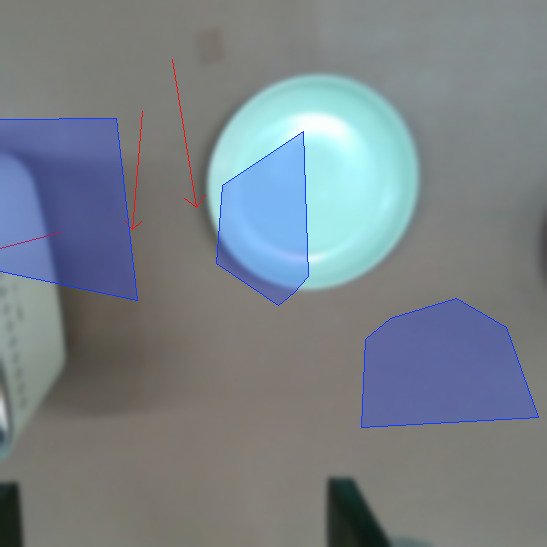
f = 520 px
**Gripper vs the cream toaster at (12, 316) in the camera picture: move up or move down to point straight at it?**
Up

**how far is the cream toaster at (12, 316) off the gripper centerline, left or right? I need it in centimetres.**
14.3 centimeters left

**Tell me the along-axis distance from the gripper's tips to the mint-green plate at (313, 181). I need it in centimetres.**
35.7 centimeters

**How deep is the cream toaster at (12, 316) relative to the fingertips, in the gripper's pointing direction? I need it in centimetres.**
23.9 centimeters

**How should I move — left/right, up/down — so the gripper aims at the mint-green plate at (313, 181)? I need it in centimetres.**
11.1 centimeters right, 14.4 centimeters up

